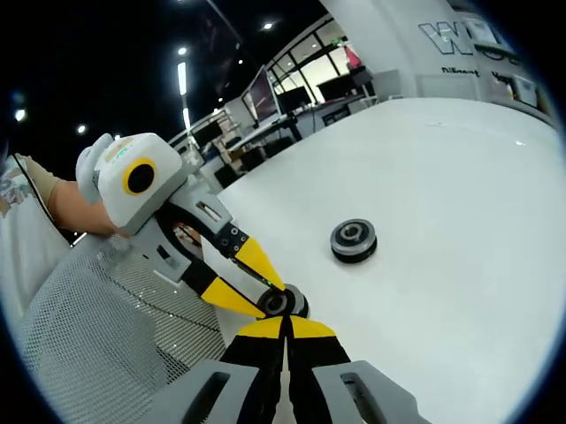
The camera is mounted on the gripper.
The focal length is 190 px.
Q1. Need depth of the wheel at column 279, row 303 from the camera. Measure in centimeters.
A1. approximately 13.5 centimeters

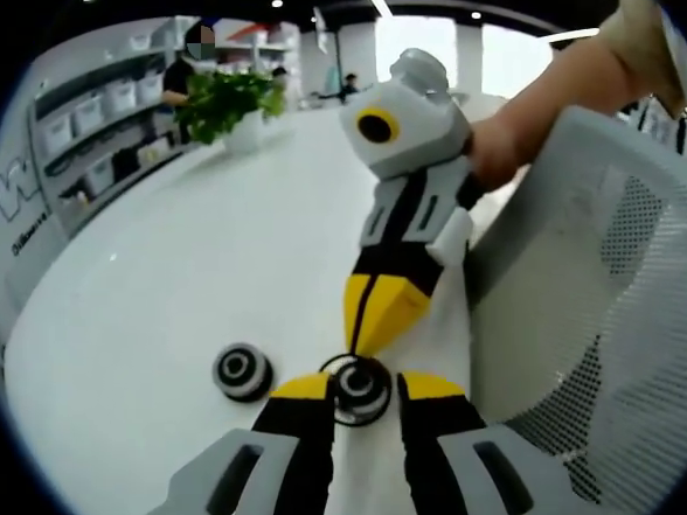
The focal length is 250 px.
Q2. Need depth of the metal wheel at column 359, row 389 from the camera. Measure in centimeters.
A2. approximately 13.2 centimeters

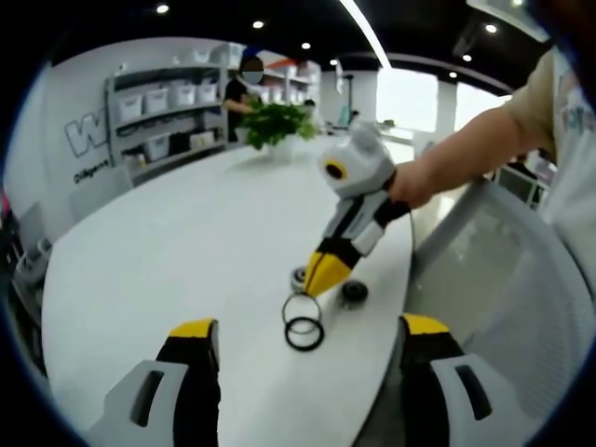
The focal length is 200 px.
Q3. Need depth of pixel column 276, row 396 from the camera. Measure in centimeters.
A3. approximately 14.5 centimeters

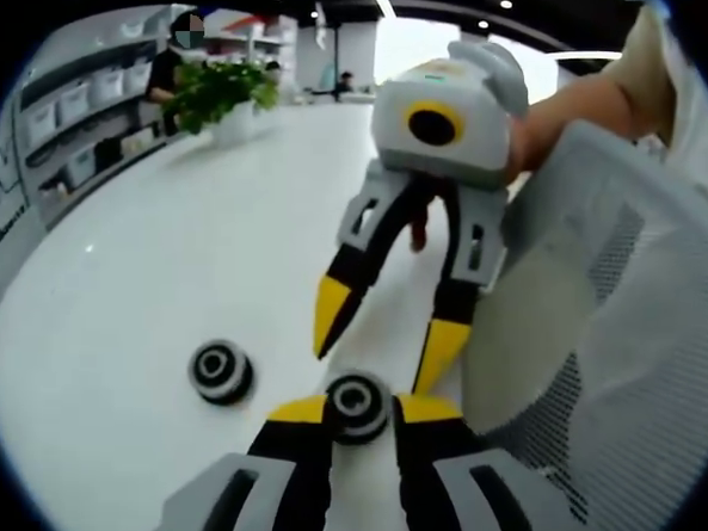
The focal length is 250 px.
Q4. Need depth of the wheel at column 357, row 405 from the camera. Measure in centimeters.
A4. approximately 12.4 centimeters

